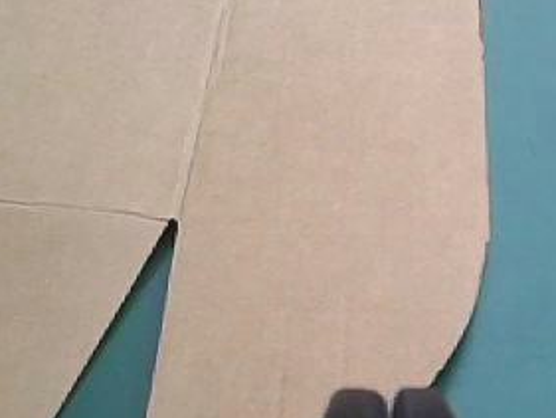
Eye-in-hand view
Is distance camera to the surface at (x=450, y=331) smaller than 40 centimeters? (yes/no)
yes
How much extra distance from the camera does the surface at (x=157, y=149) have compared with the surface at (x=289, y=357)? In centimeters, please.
The surface at (x=157, y=149) is farther by 4.6 centimeters.
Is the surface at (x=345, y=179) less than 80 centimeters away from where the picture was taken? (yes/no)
yes
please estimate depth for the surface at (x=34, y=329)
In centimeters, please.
I'd estimate 29.4 centimeters.
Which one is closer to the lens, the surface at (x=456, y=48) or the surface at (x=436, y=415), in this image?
The surface at (x=436, y=415) is closer.
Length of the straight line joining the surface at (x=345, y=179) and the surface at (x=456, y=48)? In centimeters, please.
Around 7.4 centimeters, point to point.
